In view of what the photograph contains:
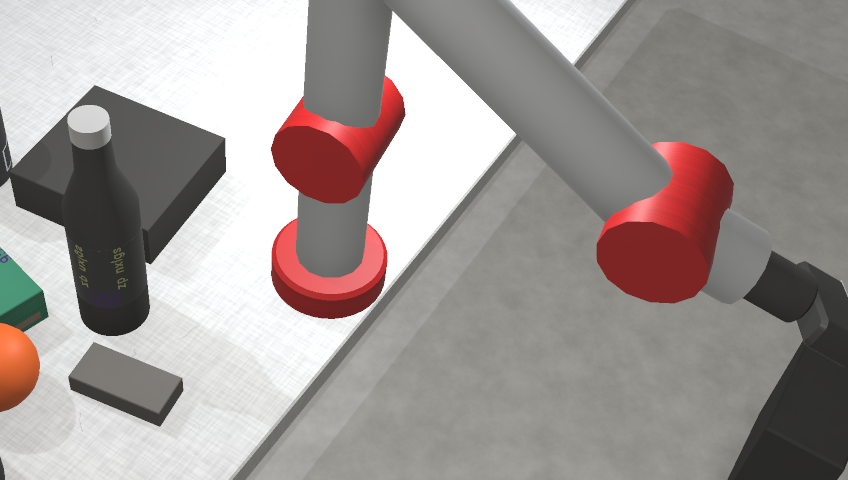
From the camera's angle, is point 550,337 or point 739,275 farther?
point 550,337

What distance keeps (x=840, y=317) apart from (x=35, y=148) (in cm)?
71.5

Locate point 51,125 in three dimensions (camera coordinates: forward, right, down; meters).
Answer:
(1.188, -0.371, -0.114)

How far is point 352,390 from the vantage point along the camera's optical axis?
2124mm

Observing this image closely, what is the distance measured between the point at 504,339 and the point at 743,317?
1.594 ft

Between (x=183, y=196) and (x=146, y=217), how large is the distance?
0.048 m

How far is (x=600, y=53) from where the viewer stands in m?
2.812

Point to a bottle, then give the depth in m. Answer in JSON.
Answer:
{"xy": [103, 230], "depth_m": 0.929}

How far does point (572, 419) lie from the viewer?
2.136 metres

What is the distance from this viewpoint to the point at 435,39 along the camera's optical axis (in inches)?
31.80

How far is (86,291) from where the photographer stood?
991 mm

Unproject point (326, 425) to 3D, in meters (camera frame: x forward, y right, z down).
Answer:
(2.072, -0.169, 0.322)

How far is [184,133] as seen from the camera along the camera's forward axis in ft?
3.722

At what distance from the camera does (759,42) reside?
2906mm

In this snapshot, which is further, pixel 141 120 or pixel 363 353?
pixel 363 353

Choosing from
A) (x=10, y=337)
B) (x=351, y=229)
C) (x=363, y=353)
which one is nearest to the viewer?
(x=10, y=337)

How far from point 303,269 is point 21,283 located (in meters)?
0.239

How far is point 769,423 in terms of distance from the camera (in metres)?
1.779
